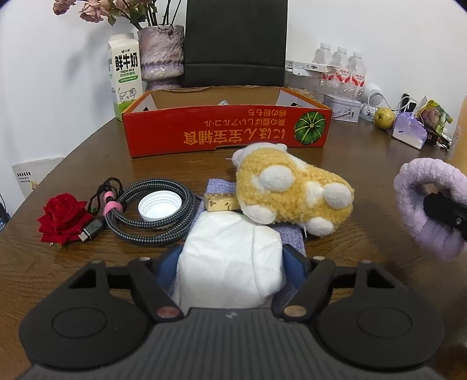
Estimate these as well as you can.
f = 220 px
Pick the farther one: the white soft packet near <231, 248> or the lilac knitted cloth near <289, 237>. the lilac knitted cloth
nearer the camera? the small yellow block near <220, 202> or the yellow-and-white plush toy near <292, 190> the yellow-and-white plush toy
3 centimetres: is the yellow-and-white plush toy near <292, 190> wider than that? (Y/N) Y
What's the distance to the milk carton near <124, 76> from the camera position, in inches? around 16.7 inches
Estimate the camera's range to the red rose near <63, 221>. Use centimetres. around 15.1 centimetres
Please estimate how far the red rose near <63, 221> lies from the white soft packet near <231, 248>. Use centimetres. around 15.2 centimetres
